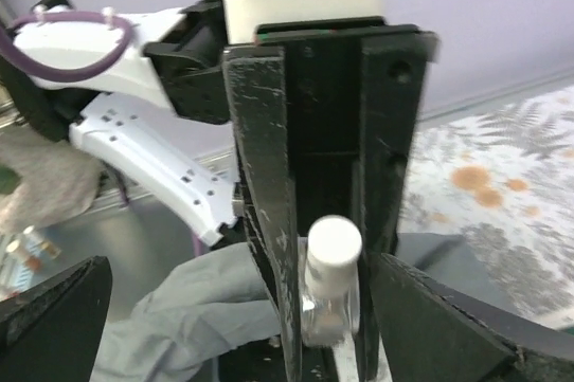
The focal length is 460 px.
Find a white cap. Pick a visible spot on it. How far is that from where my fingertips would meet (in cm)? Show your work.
Where the fingertips would meet: pixel (239, 265), depth ≈ 14.9 cm
White cap: pixel (335, 236), depth ≈ 13.5 cm
Forward = object depth − fingertip depth = 13.5 − 14.9 = -1.4 cm
Right of the fingertips ≈ 2.8 cm
Down from the fingertips ≈ -1.0 cm
Straight-line distance = √(forward² + right² + down²) = √((-1.4)² + 2.8² + (-1.0)²) = 3.3 cm
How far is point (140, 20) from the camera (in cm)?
34.7
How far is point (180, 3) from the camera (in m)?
0.634
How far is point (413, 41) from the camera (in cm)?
15.5
